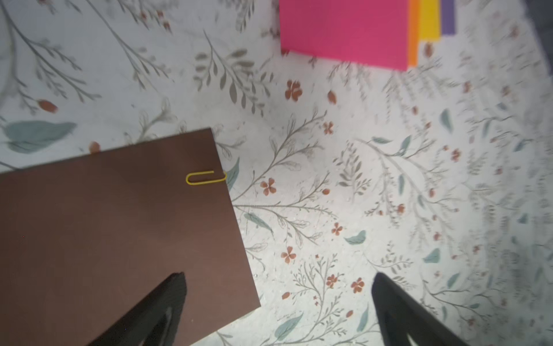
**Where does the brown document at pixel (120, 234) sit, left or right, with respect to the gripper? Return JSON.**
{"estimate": "left"}

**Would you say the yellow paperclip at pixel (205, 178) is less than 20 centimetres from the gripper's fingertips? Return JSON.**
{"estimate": true}

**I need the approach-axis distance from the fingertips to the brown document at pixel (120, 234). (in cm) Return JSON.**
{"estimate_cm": 3.8}

